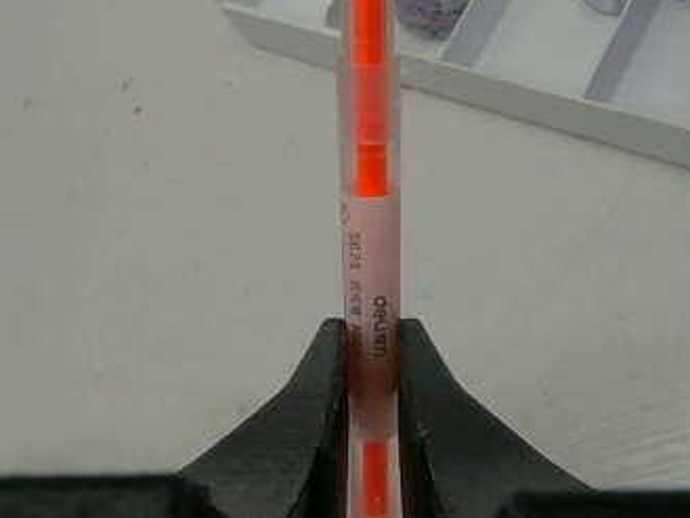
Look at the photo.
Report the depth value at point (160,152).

0.527 m.

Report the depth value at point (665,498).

0.033 m.

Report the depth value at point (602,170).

0.392 m.

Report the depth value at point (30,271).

0.536 m.

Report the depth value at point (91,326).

0.495 m.

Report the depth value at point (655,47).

0.400 m.

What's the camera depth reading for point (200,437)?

0.433 m.

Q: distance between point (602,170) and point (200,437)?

0.244 m.

